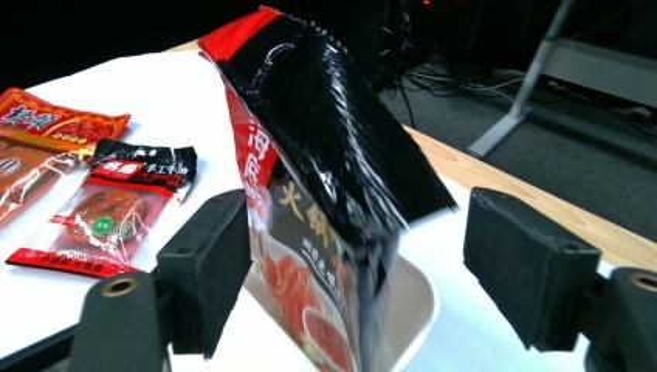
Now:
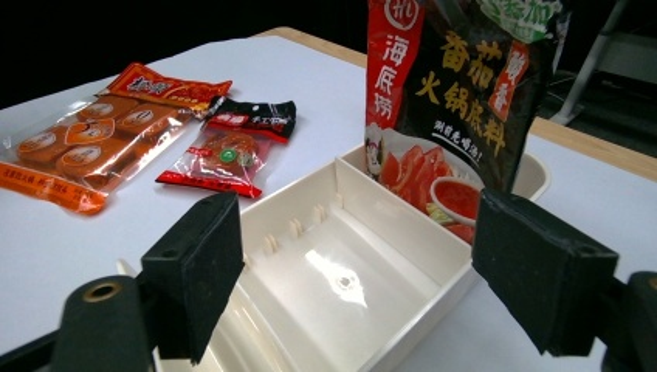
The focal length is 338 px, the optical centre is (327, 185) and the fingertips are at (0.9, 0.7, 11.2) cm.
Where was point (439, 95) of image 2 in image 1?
[302, 210]
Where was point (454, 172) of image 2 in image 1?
[322, 308]
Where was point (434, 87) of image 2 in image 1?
[296, 200]
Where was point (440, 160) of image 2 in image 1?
[309, 286]
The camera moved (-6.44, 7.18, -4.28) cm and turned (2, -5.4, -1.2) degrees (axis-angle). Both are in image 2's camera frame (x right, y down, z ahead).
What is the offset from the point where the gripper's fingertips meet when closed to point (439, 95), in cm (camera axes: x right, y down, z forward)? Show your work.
Same point in image 1: (302, 210)
Lens distortion: small
Without the rotation = (302, 210) rotated by (-2, 5.4, 1.2) degrees = (333, 222)
Disparity in y = 222 - 95 = 127 px
Pixels from centre = 222 - 185 = 37 px
Depth = (focal length * move down - pixels from centre * move ahead) / disparity = (338 * 7.18 - 37 * (-4.28)) / 127 = (2426.84 - (-158.36)) / 127 = 2585.2 / 127 = 20.4 cm
Right of the camera = (x - centre x) * depth / focal length = (439 - 327) * 20.4 / 338 = 6.8 cm
Down from the camera = (y - centre y) * depth / focal length = (95 - 185) * 20.4 / 338 = -5.4 cm
From the fingertips = (right, down, depth) - fingertips = (6.8, -5.4, 20.4) - (0.9, 0.7, 11.2) = (5.9, -6.1, 9.2) cm
Is that point where the fingertips would close? no
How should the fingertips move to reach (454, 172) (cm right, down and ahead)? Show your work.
Same point in image 1: (322, 308)
Lens distortion: small
Without the rotation = (322, 308) rotated by (-2, 5.4, 1.2) degrees = (351, 322)
Disparity in y = 322 - 172 = 150 px
Pixels from centre = 322 - 185 = 137 px
Depth = (focal length * move down - pixels from centre * move ahead) / disparity = (338 * 7.18 - 137 * (-4.28)) / 150 = (2426.84 - (-586.36)) / 150 = 3013.2 / 150 = 20.1 cm
Right of the camera = (x - centre x) * depth / focal length = (454 - 327) * 20.1 / 338 = 7.6 cm
Down from the camera = (y - centre y) * depth / focal length = (172 - 185) * 20.1 / 338 = -0.8 cm
From the fingertips = (right, down, depth) - fingertips = (7.6, -0.8, 20.1) - (0.9, 0.7, 11.2) = (6.7, -1.5, 8.9) cm
Is that point where the fingertips would close? no
